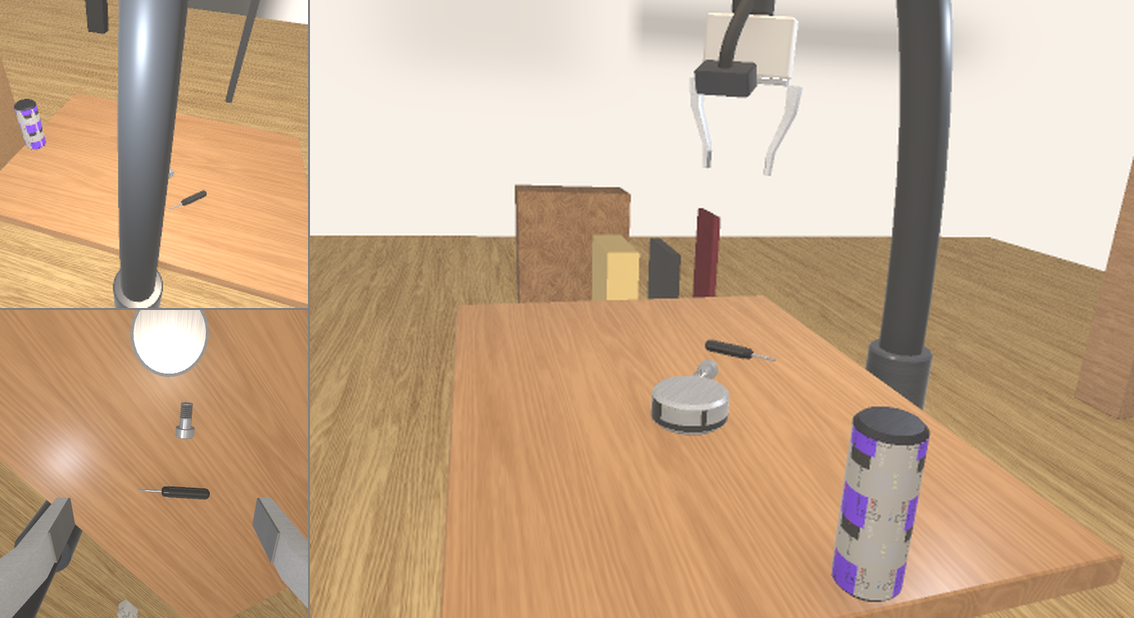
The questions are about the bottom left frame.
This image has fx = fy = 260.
The can, left or right of the fingertips, and how much? Answer in mm.
right: 7mm
The screwdriver, left or right of the fingertips, and how much?
Options: left: 28mm | right: 28mm
right: 28mm
The bolt, left or right of the fingertips, and how much?
Options: left: 29mm | right: 29mm
right: 29mm
In the picture from the camera on the wrist, what's the up/down difference between the can and the gripper's direction line?
Options: up: 55mm | down: 55mm
up: 55mm
The screwdriver — depth?
Options: 133mm | 634mm | 377mm | 224mm
377mm
